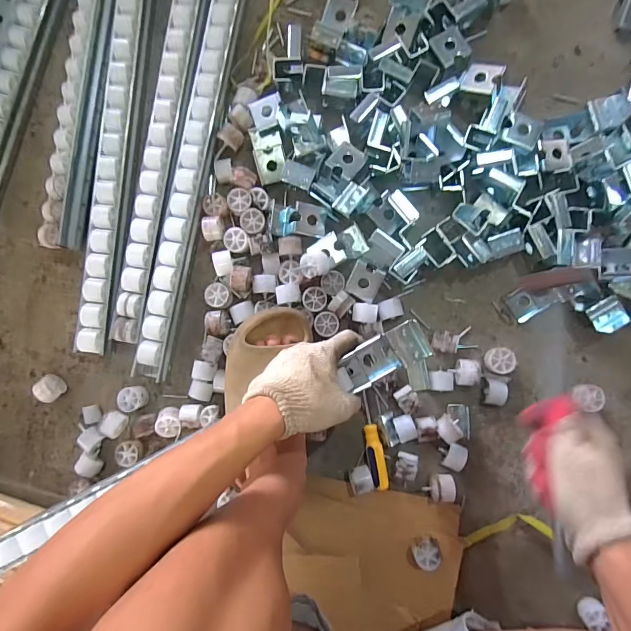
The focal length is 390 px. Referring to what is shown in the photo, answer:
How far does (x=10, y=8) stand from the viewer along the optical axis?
1.905 ft

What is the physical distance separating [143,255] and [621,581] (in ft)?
2.038

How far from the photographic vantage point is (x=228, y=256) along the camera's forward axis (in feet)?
1.866

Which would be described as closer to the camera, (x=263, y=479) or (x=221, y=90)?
(x=263, y=479)

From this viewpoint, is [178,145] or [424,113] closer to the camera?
[424,113]

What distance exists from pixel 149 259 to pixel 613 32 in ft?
2.492

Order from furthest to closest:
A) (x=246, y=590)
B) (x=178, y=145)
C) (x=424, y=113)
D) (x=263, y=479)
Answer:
1. (x=178, y=145)
2. (x=424, y=113)
3. (x=263, y=479)
4. (x=246, y=590)

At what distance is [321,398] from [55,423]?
1.501ft

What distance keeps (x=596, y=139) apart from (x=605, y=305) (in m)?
0.227

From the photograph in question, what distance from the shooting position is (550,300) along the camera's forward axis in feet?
1.816

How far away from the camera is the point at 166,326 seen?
1.822 ft

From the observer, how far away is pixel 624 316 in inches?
20.43

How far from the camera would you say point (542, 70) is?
23.26 inches

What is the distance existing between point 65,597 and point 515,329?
1.841 ft

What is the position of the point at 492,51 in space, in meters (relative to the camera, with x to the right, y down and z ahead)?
(0.275, -0.411, 0.613)

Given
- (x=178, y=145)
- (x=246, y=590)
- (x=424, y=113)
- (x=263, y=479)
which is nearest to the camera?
(x=246, y=590)

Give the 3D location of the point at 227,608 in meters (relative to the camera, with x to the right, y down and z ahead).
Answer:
(-0.054, 0.179, 0.242)

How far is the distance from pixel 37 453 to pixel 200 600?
50.2 centimetres

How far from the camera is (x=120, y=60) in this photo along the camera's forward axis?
0.579 m

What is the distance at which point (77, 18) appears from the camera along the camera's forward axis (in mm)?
579

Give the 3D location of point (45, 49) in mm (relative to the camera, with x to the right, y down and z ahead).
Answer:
(-421, -415, 615)

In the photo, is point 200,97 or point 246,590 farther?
point 200,97

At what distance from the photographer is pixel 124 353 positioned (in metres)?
0.593
